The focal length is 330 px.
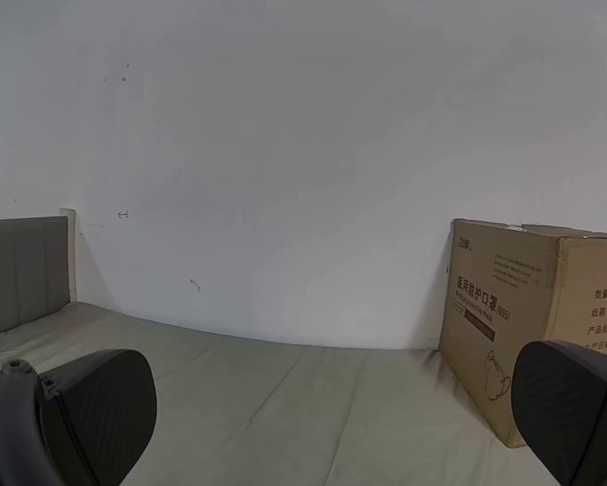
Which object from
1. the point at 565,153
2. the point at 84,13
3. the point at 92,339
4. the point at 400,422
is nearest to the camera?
the point at 400,422

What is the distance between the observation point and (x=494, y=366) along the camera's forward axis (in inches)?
28.73

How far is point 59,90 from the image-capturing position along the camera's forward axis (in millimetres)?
1165

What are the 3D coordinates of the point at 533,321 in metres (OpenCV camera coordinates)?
(0.480, 0.189, 0.588)

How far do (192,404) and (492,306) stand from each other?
0.806m

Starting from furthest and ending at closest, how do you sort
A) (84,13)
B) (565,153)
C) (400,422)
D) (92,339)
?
(84,13) → (565,153) → (92,339) → (400,422)

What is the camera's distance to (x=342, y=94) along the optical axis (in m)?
1.084

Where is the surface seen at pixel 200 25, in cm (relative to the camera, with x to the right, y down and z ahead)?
(-43.8, -83.5, 108.6)

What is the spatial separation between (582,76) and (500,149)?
607mm

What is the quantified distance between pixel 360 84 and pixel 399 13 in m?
0.348

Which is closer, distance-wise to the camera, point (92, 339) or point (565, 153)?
point (92, 339)

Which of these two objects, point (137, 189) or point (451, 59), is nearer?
point (451, 59)

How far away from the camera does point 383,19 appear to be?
1026 millimetres

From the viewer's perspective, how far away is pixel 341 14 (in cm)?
103.8

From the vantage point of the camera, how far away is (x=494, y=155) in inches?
41.84

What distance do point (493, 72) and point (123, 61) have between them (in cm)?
151.9

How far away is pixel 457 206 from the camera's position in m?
1.106

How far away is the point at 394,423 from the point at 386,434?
0.054 metres

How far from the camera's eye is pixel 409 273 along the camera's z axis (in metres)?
1.155

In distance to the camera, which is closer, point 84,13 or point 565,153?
point 565,153

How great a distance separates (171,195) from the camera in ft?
3.879

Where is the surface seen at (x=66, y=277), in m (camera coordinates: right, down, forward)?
(-1.002, 0.185, 1.193)

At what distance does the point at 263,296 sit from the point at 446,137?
2.887ft
